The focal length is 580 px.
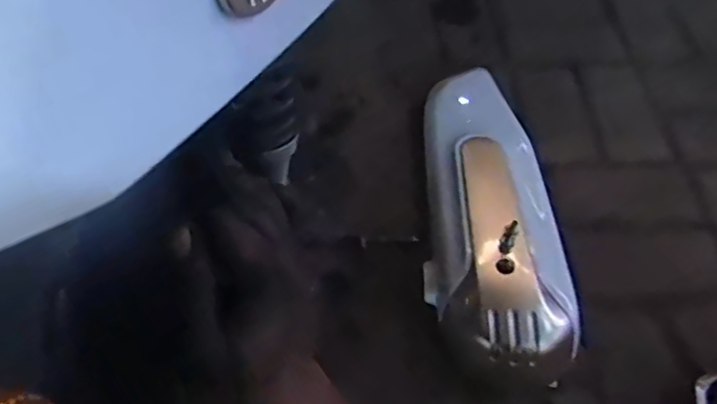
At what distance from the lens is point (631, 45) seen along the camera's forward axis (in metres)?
1.030

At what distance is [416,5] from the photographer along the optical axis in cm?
104.9

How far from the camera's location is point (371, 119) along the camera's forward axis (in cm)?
89.1

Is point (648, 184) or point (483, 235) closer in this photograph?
point (483, 235)

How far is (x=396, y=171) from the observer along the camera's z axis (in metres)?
0.867

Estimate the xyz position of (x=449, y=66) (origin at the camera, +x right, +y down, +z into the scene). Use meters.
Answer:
(0.162, -0.242, 1.038)

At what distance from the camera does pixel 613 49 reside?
1.045 meters

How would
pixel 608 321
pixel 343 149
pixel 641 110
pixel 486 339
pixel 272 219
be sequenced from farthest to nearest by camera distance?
1. pixel 641 110
2. pixel 343 149
3. pixel 608 321
4. pixel 486 339
5. pixel 272 219

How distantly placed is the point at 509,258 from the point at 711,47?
2.014ft

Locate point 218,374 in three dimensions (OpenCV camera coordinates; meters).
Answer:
(-0.067, 0.082, 0.275)

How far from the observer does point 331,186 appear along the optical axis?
856 millimetres

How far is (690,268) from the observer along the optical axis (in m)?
0.793

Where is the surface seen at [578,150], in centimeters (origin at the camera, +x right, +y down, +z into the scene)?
(35.0, -8.2, 93.6)

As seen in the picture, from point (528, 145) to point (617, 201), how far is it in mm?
188

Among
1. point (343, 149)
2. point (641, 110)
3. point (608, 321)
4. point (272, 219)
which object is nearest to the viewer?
point (272, 219)

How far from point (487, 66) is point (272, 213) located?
2.536 ft

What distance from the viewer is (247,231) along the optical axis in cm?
28.8

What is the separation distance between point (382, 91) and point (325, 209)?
210 mm

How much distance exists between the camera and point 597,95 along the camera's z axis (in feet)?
3.664

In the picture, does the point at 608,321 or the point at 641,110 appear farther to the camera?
the point at 641,110

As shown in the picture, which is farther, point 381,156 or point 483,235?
point 381,156

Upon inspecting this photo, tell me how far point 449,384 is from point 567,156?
0.453m

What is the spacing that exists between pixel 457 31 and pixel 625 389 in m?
0.625
